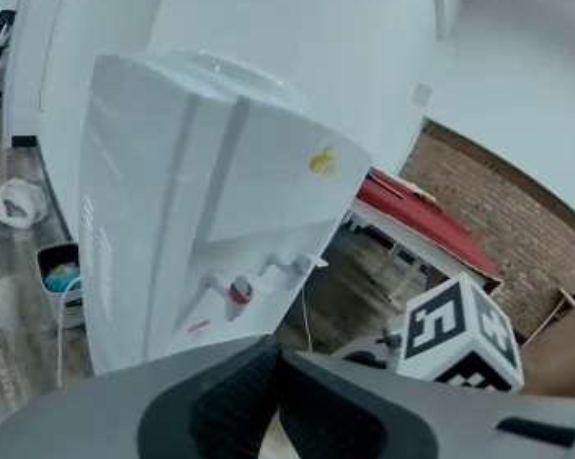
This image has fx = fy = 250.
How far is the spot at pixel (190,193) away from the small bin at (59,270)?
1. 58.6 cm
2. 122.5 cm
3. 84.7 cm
3
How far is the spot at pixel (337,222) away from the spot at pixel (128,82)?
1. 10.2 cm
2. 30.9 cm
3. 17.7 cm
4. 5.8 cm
2
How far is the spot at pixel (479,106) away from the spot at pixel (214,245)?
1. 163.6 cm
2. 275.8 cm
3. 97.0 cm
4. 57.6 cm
2
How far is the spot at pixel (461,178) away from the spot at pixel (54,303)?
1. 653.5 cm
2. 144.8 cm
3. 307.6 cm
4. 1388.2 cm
3
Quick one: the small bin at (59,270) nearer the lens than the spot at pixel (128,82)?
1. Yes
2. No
2
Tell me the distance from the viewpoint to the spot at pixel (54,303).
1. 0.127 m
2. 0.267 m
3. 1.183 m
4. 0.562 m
4
